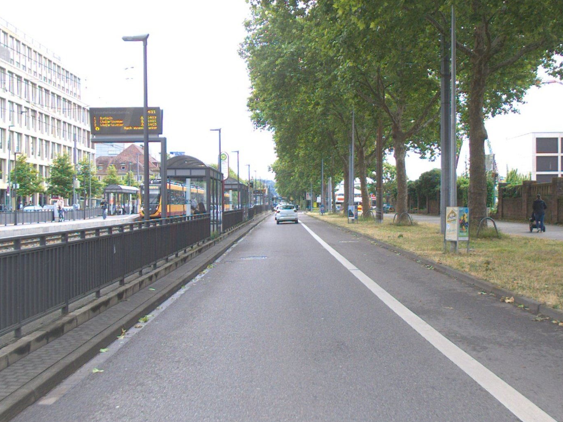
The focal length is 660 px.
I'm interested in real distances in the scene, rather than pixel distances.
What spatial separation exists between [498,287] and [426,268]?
3.86 meters

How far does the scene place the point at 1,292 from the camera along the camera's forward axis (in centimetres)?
600

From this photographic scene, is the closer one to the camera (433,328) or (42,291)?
(42,291)

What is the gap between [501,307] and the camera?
31.5 feet

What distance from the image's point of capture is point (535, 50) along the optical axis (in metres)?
26.1

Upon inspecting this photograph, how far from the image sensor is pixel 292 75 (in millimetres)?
34699

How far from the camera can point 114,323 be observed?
8.17 meters

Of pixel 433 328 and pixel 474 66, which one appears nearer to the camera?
pixel 433 328

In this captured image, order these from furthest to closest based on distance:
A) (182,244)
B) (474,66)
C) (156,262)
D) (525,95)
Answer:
(525,95) → (474,66) → (182,244) → (156,262)

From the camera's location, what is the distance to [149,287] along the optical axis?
11682 millimetres

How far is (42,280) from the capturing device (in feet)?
23.5

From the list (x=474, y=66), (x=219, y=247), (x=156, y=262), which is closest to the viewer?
(x=156, y=262)

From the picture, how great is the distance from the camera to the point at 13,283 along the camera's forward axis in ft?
20.8

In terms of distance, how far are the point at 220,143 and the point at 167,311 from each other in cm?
2132

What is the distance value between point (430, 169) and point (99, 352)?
65.5 meters

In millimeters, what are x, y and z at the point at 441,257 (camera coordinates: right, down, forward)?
(3865, 1064, 15966)

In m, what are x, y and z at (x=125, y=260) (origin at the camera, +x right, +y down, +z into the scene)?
(-2.55, 0.77, 10.85)

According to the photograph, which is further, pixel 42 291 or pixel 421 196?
pixel 421 196

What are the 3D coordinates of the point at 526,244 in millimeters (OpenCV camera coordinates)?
(7339, 975, 19746)

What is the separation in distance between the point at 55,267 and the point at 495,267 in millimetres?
9299

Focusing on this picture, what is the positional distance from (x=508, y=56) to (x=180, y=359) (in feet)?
73.4

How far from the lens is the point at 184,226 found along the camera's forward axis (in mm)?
17459

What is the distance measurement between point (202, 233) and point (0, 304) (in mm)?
15389
